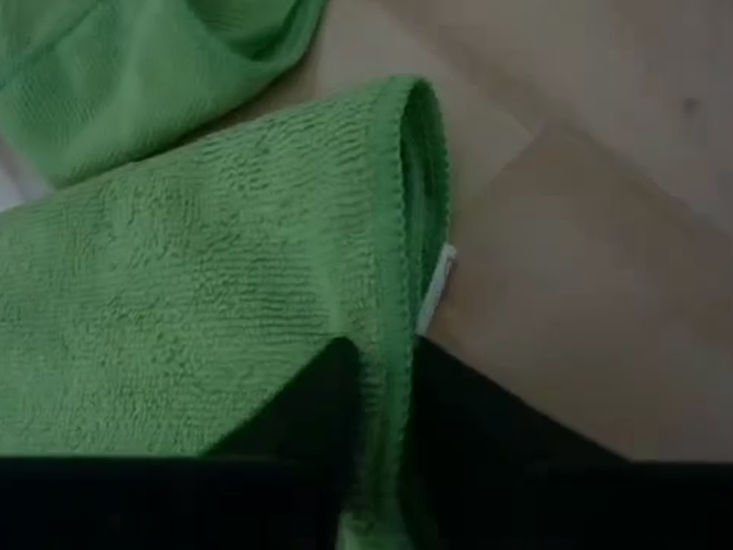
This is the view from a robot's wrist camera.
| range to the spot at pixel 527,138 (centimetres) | 9.5 |
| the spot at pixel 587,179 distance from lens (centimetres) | 9.0 |
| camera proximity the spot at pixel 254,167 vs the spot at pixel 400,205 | spot at pixel 400,205 |
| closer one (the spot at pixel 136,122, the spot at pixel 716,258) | spot at pixel 716,258 |
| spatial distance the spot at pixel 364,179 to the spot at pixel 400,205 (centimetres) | 1.0 |
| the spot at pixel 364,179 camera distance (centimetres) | 10.1 |
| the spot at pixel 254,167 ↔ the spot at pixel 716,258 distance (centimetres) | 9.3 |
